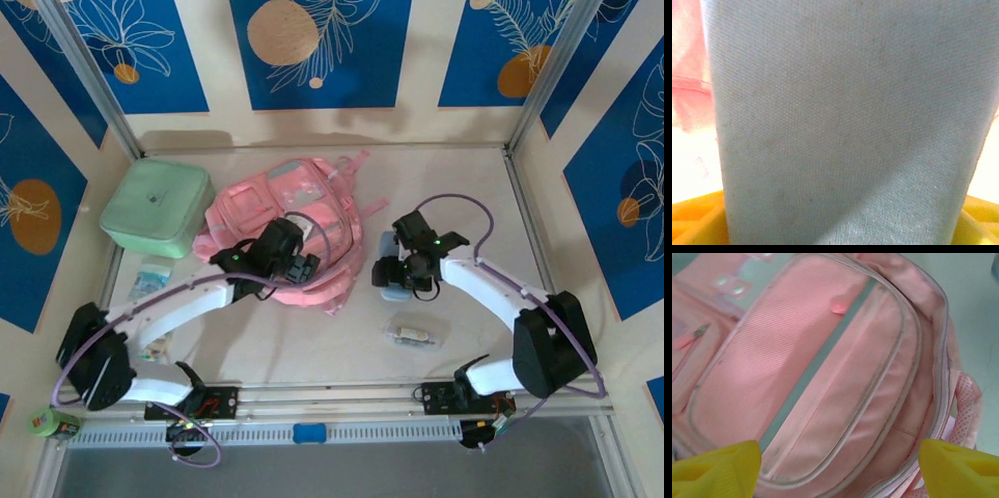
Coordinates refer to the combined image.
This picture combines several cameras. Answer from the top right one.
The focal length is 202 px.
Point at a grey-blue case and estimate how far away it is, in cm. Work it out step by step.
Position in the image: (851, 117)
Edge pixels: (716, 122), (990, 122)
Size in pixels = 990 − 716 = 274 px
Real size ≈ 7.2 cm
Distance from the camera = focal length × real size ÷ size in pixels = 202 × 7.2 ÷ 274 = 5.3 cm
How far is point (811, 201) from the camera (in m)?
0.058
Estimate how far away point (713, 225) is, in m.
0.060
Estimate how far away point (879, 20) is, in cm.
4.6
